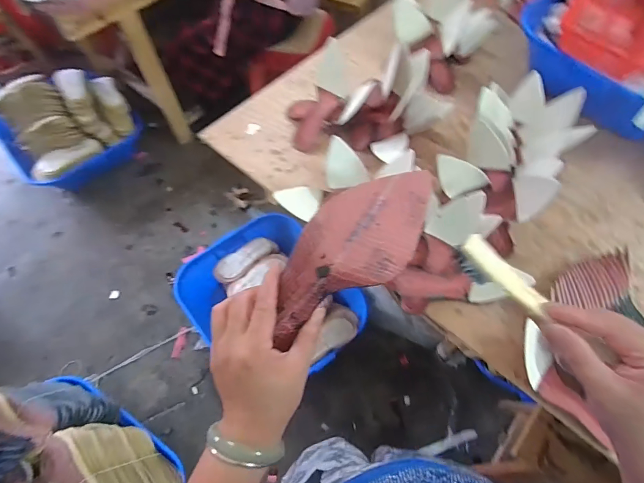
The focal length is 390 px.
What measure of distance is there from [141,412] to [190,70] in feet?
4.630

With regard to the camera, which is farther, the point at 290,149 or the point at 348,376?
the point at 348,376

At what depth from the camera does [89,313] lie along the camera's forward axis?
1.600 metres

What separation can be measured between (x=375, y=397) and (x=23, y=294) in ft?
4.716

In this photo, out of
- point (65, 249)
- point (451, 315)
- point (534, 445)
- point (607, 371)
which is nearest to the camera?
point (607, 371)

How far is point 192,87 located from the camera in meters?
1.870

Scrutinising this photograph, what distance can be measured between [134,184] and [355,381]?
1388mm

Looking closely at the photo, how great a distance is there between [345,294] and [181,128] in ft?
3.851

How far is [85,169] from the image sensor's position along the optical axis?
184.4 centimetres

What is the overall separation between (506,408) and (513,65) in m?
1.203

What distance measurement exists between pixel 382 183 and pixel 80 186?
1.903m

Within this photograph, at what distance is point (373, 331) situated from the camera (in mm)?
1426

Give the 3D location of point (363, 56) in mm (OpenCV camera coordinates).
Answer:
(123, -532, 1137)

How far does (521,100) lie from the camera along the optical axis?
0.953 metres

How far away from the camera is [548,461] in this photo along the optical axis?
0.883 m

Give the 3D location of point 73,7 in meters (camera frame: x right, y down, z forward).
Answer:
(-0.824, -0.779, 1.389)

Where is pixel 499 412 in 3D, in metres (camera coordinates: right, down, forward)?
(0.642, 0.618, 1.348)

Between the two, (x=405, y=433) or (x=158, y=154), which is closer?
(x=405, y=433)

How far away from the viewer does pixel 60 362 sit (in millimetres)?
1520

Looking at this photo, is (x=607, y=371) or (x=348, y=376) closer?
(x=607, y=371)

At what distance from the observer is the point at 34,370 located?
1.505m

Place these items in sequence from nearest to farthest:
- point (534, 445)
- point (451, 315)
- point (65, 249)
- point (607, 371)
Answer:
1. point (607, 371)
2. point (451, 315)
3. point (534, 445)
4. point (65, 249)

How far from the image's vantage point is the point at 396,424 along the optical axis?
54.82 inches
